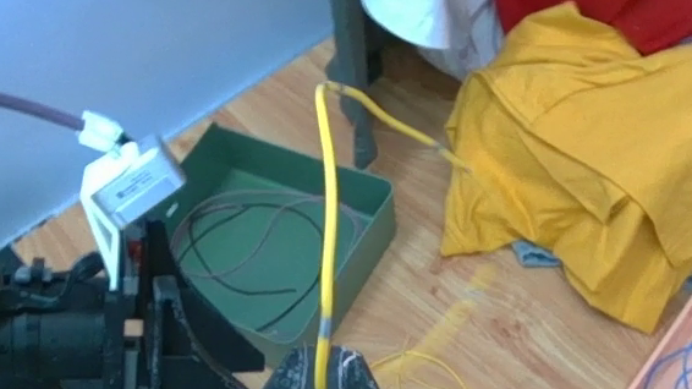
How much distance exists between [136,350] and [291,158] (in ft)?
1.26

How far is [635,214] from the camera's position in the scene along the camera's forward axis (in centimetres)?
58.7

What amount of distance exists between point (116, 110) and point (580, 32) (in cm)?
48.1

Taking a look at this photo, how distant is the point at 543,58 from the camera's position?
66.5 cm

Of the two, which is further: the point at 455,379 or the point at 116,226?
the point at 455,379

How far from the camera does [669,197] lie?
58.9 centimetres

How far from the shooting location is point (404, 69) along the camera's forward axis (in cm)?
87.9

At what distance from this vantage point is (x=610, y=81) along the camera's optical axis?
2.060ft

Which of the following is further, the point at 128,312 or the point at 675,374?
the point at 675,374

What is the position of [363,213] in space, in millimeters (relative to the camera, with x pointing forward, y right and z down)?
(737, 16, 19)

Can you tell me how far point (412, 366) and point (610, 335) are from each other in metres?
0.16

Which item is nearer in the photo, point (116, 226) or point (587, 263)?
point (116, 226)

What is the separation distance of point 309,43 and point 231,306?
0.42 meters

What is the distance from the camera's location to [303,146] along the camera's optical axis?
821 mm

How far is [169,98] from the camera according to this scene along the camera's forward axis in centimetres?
89.6

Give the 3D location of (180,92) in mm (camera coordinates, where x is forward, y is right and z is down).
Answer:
(900, -188, -113)

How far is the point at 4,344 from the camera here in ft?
1.26

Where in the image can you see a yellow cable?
(328, 222)
